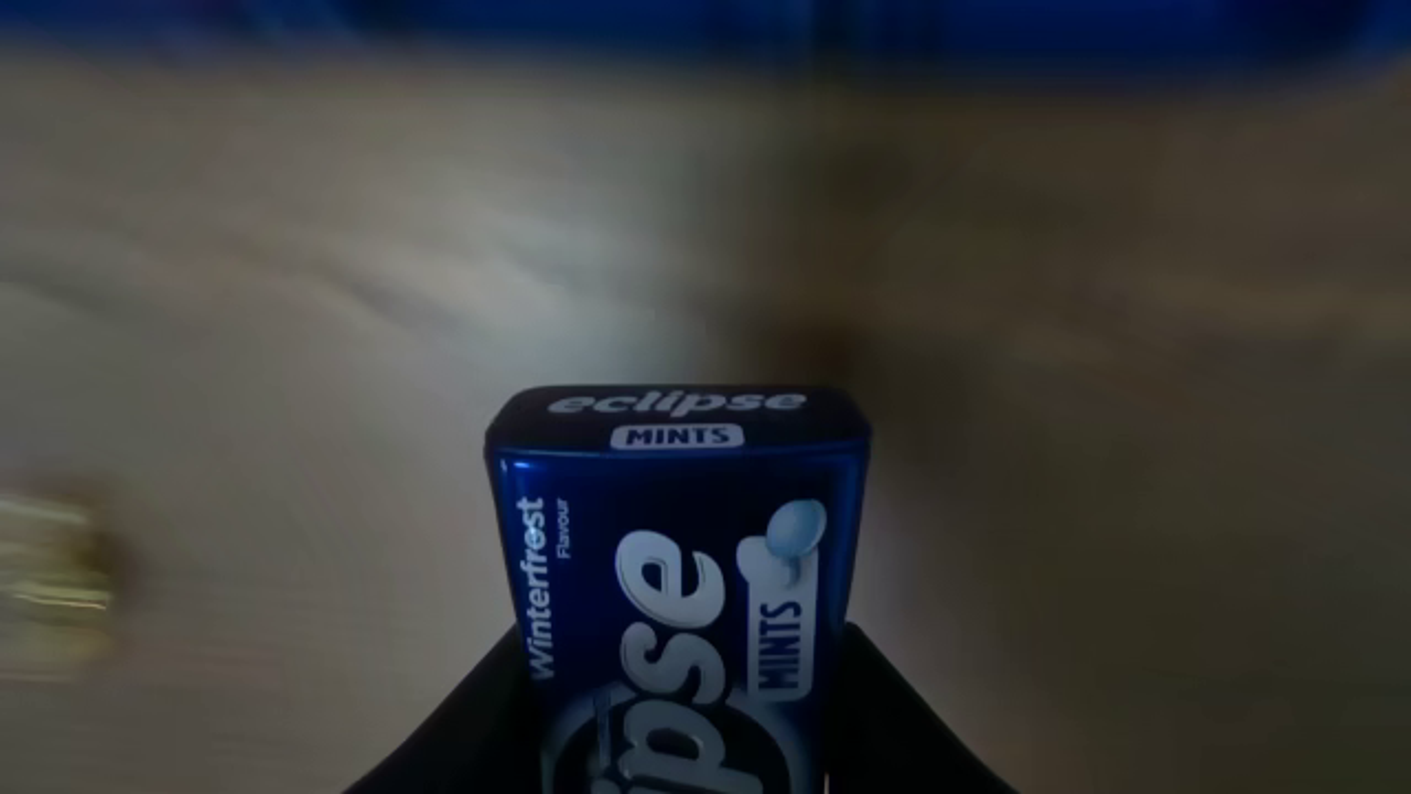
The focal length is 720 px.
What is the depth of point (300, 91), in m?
0.171
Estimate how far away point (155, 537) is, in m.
0.195
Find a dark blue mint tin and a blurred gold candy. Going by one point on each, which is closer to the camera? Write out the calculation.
Dark blue mint tin: pixel (671, 585), depth: about 7.2 cm
Blurred gold candy: pixel (45, 578), depth: about 19.9 cm
Depths: 7.2 < 19.9
Answer: dark blue mint tin
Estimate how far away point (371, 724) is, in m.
0.203
